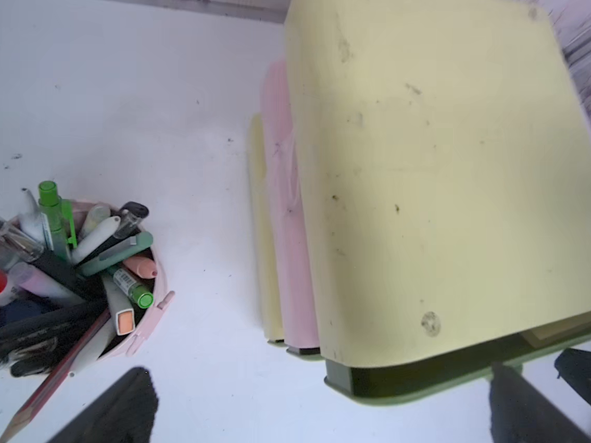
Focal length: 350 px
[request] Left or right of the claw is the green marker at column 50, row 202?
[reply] left
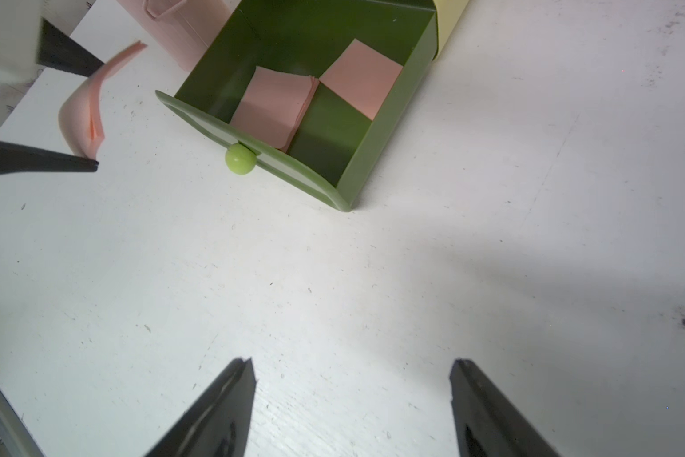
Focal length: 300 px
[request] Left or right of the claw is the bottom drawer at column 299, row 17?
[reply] left
